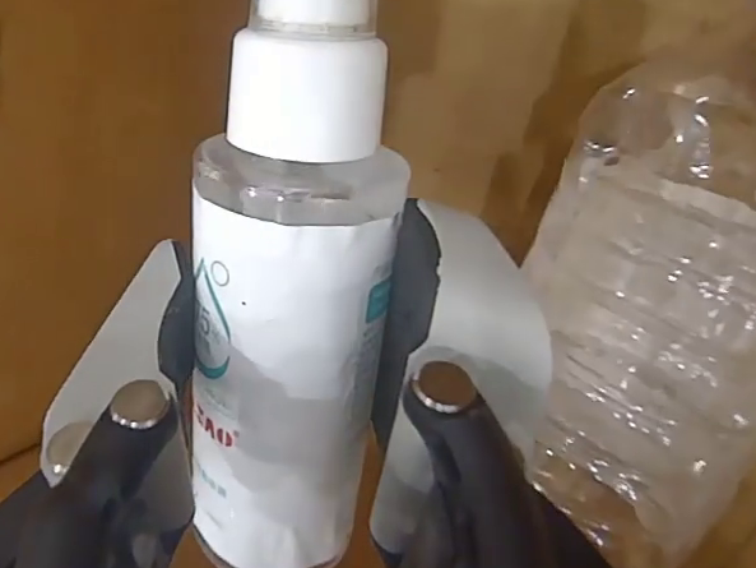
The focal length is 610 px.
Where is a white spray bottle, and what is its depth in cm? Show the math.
Location: (296, 197)
Edge pixels: (194, 204), (401, 209)
Apparent size = √((401 − 194)² + (209 − 204)²) = 207 px
Actual size ≈ 3.5 cm
Distance from the camera = focal length × actual size ÷ apparent size = 610 × 3.5 ÷ 207 = 10.3 cm
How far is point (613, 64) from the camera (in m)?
0.156
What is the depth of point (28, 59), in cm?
13.8
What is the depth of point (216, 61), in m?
0.179
